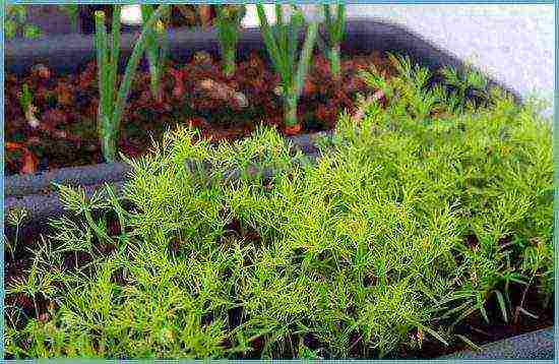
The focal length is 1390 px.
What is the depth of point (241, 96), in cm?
135.2
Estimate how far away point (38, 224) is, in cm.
111.1
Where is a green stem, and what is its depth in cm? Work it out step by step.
Pixel: (124, 88)
Opposite edges: (104, 156), (161, 5)
Size in pixels = √((161 − 104)² + (156 − 5)²) = 161 px
Physical size ≈ 14.0 cm
Depth = focal length × physical size / size in pixels = 1390 × 14.0 / 161 = 120.9 cm
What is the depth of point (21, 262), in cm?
109.6
